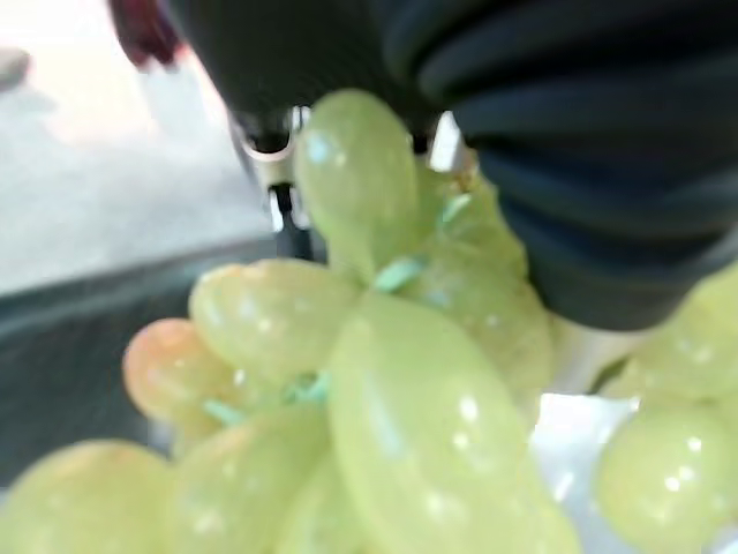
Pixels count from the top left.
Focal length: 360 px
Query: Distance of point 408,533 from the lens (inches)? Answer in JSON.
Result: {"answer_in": 1.9}
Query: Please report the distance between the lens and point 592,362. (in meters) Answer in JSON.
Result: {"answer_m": 0.068}
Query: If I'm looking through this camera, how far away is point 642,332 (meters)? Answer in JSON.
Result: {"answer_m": 0.062}
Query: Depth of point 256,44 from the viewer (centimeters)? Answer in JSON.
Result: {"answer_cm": 6.5}
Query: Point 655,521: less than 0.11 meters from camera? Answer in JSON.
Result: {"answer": true}
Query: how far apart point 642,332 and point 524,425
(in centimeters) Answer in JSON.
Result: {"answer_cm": 2.6}
